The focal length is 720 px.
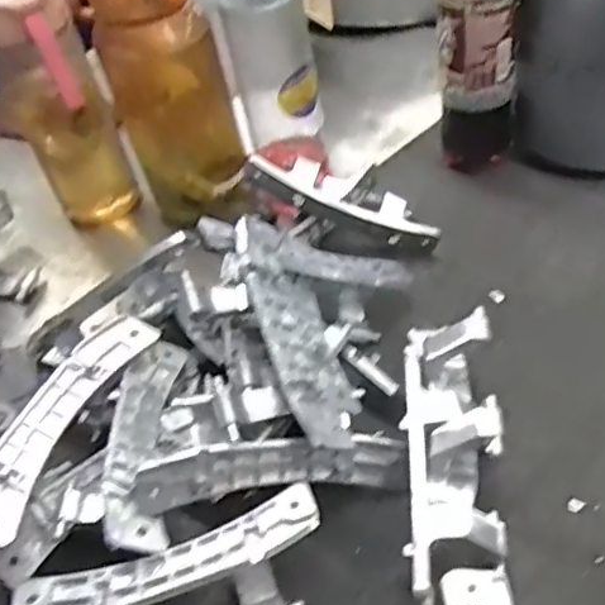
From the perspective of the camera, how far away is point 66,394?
42.7cm

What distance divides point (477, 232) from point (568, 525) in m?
0.26

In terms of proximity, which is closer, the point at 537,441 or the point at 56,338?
the point at 537,441

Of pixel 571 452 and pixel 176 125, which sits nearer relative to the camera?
pixel 571 452

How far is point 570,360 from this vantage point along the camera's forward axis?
0.46 m

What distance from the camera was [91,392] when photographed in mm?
435

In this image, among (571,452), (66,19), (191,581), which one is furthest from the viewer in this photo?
(66,19)

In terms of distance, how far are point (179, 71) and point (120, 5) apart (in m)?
0.06

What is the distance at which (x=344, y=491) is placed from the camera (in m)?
0.41

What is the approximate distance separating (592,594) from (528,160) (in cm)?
40.1

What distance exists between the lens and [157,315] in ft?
1.59

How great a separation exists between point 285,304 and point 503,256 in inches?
8.47

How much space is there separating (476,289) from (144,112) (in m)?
0.28

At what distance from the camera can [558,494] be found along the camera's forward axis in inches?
15.37

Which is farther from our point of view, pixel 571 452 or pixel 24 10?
pixel 24 10

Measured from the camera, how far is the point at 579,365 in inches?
18.07

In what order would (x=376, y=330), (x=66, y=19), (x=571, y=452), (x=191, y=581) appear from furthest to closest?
(x=66, y=19)
(x=376, y=330)
(x=571, y=452)
(x=191, y=581)

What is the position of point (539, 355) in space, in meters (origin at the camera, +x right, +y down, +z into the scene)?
(0.160, 0.035, 0.467)

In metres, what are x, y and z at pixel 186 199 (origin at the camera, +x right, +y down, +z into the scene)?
(-0.097, -0.087, 0.638)

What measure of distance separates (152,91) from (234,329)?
212mm

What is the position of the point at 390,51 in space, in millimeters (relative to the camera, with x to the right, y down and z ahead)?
(107, -298, 878)

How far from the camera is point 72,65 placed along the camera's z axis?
584 millimetres

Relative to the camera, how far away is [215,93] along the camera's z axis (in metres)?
0.61
